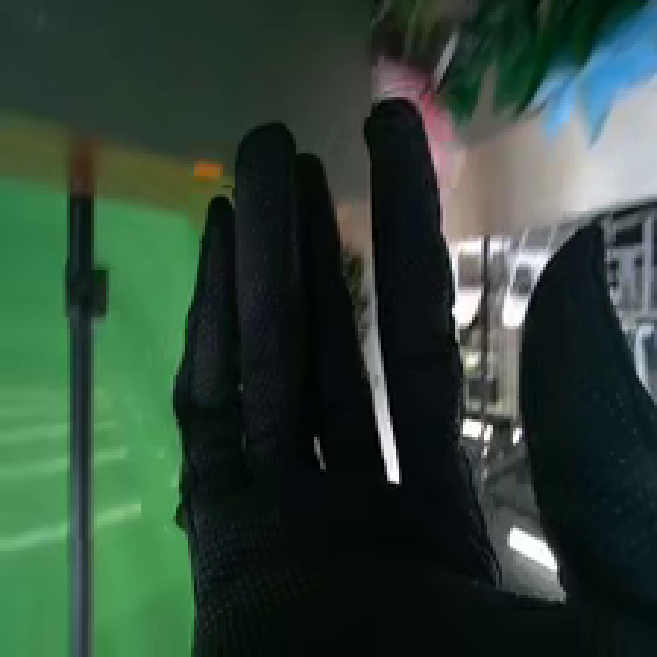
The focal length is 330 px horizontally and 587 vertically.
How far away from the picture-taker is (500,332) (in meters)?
3.057

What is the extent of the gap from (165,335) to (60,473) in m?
0.364

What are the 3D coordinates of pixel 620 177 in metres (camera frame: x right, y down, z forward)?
(0.239, -0.070, 0.272)

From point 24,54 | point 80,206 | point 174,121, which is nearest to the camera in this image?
point 24,54

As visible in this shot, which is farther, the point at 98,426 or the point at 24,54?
the point at 98,426

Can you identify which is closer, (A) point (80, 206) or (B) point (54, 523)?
(A) point (80, 206)

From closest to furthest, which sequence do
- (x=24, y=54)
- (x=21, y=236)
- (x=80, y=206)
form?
1. (x=24, y=54)
2. (x=80, y=206)
3. (x=21, y=236)

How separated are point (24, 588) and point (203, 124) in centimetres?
116.7

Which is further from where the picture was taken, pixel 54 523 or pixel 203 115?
pixel 54 523

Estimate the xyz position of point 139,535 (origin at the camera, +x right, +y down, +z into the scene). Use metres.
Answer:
(-0.632, 0.386, 1.080)

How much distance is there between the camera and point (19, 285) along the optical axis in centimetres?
92.1

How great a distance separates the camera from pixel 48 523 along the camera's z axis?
962mm

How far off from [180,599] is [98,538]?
0.295 meters

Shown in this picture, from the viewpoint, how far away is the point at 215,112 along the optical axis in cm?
21.6

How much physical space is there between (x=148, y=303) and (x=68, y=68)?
1019mm

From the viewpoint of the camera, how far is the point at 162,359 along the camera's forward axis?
1.114 meters

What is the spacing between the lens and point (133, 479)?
106.7cm

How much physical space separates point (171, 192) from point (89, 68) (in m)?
0.148

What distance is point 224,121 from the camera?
0.735 feet

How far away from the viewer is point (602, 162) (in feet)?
0.839

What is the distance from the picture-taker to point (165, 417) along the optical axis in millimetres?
1123

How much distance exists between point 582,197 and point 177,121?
355mm

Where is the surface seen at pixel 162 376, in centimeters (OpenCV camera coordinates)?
(-57.1, 9.6, 111.6)
